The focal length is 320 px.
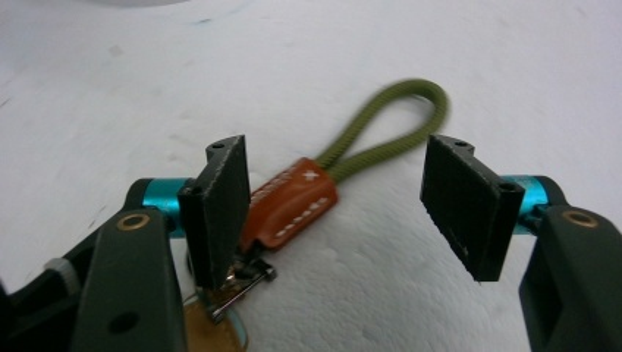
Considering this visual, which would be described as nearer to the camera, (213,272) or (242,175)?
(213,272)

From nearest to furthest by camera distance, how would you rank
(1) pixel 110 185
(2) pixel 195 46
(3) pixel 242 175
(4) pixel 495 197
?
1. (4) pixel 495 197
2. (3) pixel 242 175
3. (1) pixel 110 185
4. (2) pixel 195 46

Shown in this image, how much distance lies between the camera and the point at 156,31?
0.163 meters

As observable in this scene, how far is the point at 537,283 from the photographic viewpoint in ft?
0.224

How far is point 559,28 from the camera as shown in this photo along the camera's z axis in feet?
0.530

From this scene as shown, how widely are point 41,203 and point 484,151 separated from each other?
0.178 metres

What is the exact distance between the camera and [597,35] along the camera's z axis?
15.9 centimetres

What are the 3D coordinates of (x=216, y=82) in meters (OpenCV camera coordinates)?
(-0.044, -0.044, 0.148)

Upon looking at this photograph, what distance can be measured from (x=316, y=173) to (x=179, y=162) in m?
0.057

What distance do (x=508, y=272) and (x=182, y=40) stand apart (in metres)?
0.176

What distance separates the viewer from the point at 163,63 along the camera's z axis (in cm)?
15.4

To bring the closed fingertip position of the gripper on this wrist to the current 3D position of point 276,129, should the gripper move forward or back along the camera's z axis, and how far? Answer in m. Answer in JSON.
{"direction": "forward", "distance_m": 0.024}

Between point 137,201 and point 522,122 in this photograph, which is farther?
point 522,122

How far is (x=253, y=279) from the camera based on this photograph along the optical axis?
0.357 feet

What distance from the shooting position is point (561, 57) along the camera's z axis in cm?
15.3

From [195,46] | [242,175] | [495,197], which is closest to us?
[495,197]

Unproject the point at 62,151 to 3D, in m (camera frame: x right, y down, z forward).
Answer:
(-0.104, -0.011, 0.133)

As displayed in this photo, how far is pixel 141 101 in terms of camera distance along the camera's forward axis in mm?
144

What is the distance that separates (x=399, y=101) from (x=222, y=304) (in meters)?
0.109

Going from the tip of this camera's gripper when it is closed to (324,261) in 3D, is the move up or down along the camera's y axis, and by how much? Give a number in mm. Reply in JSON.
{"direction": "down", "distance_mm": 22}

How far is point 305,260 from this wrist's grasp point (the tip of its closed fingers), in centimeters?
2.4

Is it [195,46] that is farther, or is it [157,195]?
[195,46]

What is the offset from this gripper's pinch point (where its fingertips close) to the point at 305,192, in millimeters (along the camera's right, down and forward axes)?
(-10, -2, 3)

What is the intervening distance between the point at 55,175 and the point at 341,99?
12.3cm

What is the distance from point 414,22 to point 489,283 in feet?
0.427

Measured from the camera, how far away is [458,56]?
154mm

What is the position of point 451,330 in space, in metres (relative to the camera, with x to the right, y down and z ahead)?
(0.046, 0.050, 0.103)
